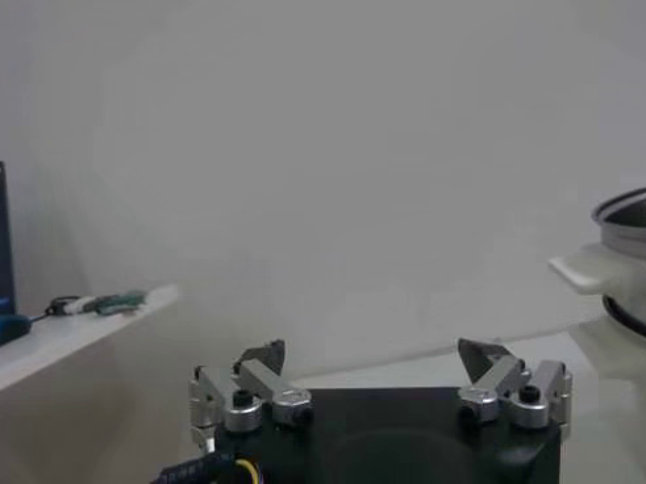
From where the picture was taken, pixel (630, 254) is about 26.4cm away.
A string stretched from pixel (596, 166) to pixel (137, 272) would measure 74.2cm.
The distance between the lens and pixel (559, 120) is 58.7cm.
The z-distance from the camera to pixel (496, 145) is 61.0cm.
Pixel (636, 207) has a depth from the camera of 36.7cm.
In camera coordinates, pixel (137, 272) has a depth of 75.8cm.
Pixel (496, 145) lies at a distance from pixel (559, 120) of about 9.1cm.
